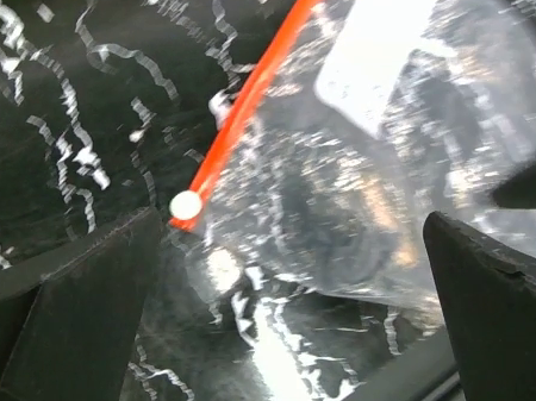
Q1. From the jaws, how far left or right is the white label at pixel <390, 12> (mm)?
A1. 72 millimetres right, more or less.

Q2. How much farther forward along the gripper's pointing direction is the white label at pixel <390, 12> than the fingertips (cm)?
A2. That'd be 24.4 centimetres.

